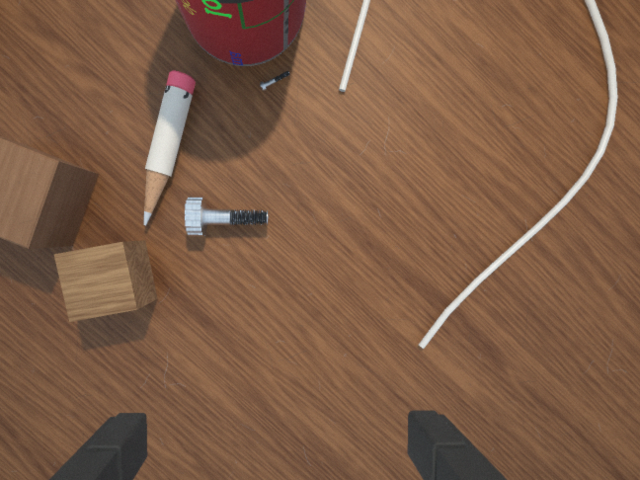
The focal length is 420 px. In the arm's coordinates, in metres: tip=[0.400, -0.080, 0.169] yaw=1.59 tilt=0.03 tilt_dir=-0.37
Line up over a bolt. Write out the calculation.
Bolt: pixel (206, 216)
Going straight down, the gripper lands at: (280, 336)
Error right in the picture: about -0.044 m
Error up in the picture: about 0.078 m
Picture right, in the arm's axes = (cos(yaw), sin(yaw)) = (cos(1.59), sin(1.59)) = (-0.019, 1.000)
Picture up, in the arm's axes = (-sin(yaw), cos(yaw)) = (-1.000, -0.019)
Move = error right * picture right + error up * picture up = -0.044 * (-0.019, 1.000) + 0.078 * (-1.000, -0.019) = (-0.077, -0.045) m
Goal = tip + move = (0.400, -0.080) + (-0.077, -0.045) = (0.323, -0.125) m
Length of the move = sqrt((-0.077)^2 + (-0.045)^2) = 0.089 m
Lined up to begin with (within 0.02 m)? 0.089 >= 0.02, so no
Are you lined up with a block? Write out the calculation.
Block: pixel (106, 280)
Going straight down, the gripper lands at: (280, 336)
Error right in the picture: about -0.096 m
Error up in the picture: about 0.042 m
Picture right, in the arm's axes = (cos(yaw), sin(yaw)) = (cos(1.59), sin(1.59)) = (-0.019, 1.000)
Picture up, in the arm's axes = (-sin(yaw), cos(yaw)) = (-1.000, -0.019)
Move = error right * picture right + error up * picture up = -0.096 * (-0.019, 1.000) + 0.042 * (-1.000, -0.019) = (-0.040, -0.097) m
Goal = tip + move = (0.400, -0.080) + (-0.040, -0.097) = (0.360, -0.177) m
Length of the move = sqrt((-0.040)^2 + (-0.097)^2) = 0.105 m
Lined up (within 0.02 m)? 0.105 >= 0.02, so no
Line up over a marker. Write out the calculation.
Marker: pixel (167, 136)
Going straight down, the gripper lands at: (280, 336)
Error right in the picture: about -0.067 m
Error up in the picture: about 0.124 m
Picture right, in the arm's axes = (cos(yaw), sin(yaw)) = (cos(1.59), sin(1.59)) = (-0.019, 1.000)
Picture up, in the arm's axes = (-sin(yaw), cos(yaw)) = (-1.000, -0.019)
Move = error right * picture right + error up * picture up = -0.067 * (-0.019, 1.000) + 0.124 * (-1.000, -0.019) = (-0.123, -0.069) m
Goal = tip + move = (0.400, -0.080) + (-0.123, -0.069) = (0.277, -0.149) m
Length of the move = sqrt((-0.123)^2 + (-0.069)^2) = 0.141 m
Lined up to begin with (within 0.02 m)? 0.141 >= 0.02, so no
